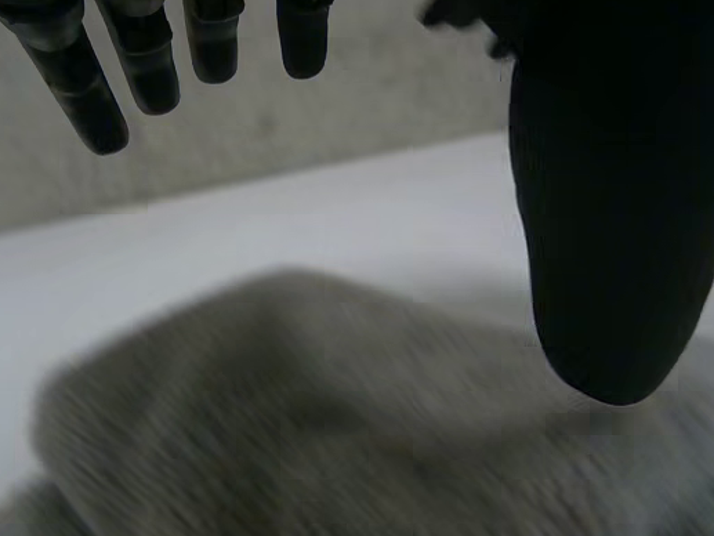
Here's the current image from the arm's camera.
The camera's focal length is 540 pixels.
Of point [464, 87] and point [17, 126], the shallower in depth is point [17, 126].
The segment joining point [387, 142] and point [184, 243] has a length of 16.3 inches.
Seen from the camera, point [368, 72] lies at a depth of 30.2 inches.
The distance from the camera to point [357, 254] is 18.2 inches.
